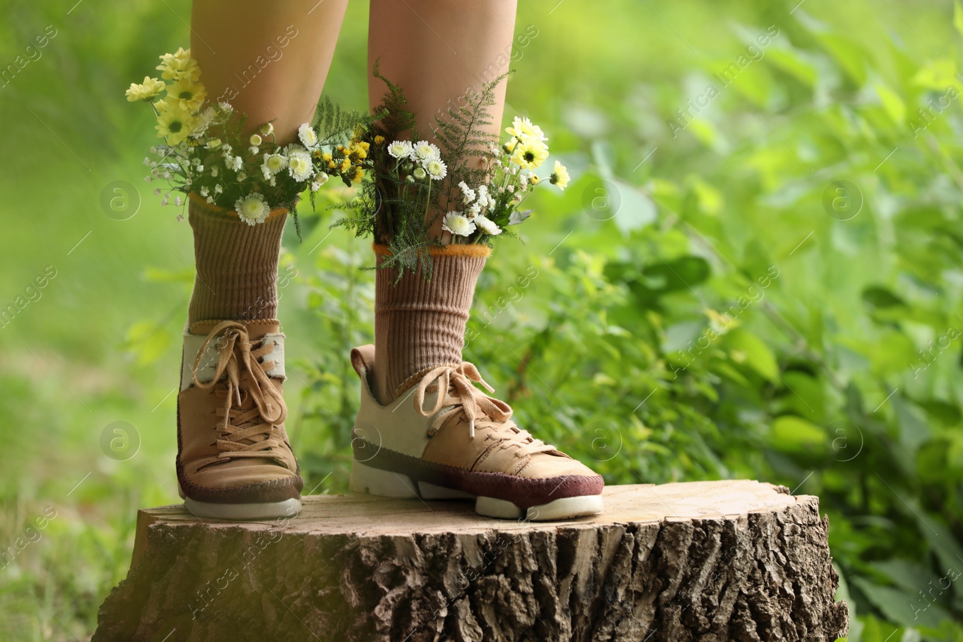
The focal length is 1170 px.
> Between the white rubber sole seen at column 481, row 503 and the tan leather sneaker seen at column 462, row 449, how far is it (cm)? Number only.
5.5
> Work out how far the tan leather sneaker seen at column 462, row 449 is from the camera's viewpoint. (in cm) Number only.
107.5
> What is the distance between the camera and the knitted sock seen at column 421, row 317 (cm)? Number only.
111.6
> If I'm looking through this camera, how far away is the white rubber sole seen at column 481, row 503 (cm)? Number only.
105.1
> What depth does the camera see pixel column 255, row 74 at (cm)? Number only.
103.7
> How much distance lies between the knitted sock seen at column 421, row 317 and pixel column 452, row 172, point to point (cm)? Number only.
14.0
